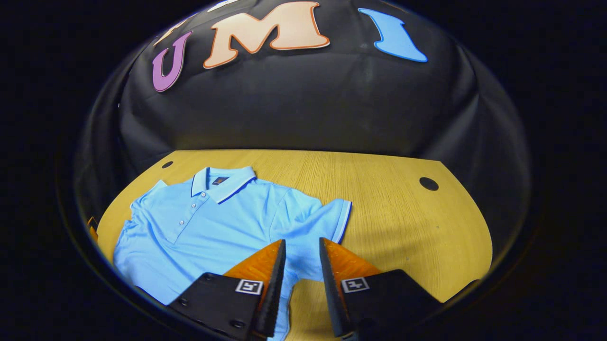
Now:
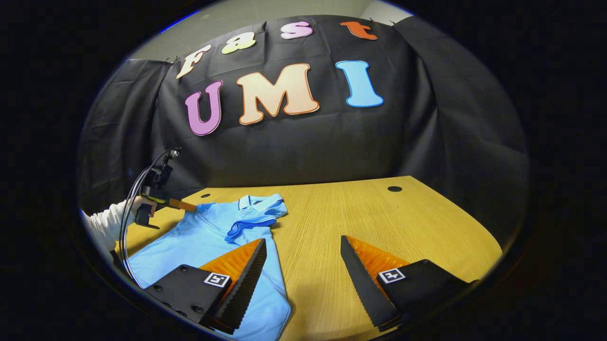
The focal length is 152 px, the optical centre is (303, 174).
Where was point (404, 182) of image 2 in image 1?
[436, 172]
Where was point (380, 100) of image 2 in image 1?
[423, 58]
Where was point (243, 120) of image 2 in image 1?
[208, 63]
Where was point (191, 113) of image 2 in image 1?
[155, 70]
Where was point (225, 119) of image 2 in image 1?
[188, 66]
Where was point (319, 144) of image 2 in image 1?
[323, 94]
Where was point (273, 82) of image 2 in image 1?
[260, 18]
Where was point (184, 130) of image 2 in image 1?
[147, 90]
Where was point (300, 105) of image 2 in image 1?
[298, 39]
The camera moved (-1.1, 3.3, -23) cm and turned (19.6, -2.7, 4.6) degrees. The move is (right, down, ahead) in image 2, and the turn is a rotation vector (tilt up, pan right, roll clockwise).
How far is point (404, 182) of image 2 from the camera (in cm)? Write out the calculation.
In image 1: (436, 172)
Lens distortion: too large to triangulate
Depth by eye ≈ 52.8 cm
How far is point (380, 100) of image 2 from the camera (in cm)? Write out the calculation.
In image 1: (423, 58)
Lens distortion: too large to triangulate
Depth by eye ≈ 51.9 cm
